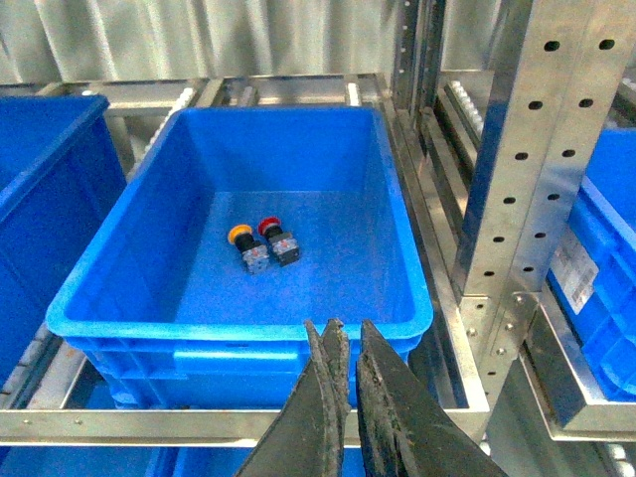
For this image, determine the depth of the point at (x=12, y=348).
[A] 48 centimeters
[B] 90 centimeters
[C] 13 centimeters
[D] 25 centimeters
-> [A]
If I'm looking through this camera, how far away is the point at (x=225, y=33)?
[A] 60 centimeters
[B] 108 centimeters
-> [B]
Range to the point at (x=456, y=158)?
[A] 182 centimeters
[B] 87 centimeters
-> [B]
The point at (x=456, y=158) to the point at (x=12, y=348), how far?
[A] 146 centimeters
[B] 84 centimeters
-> [B]
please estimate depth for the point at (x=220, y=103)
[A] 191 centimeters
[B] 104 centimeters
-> [B]
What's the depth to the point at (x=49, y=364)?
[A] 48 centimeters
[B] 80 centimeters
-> [A]
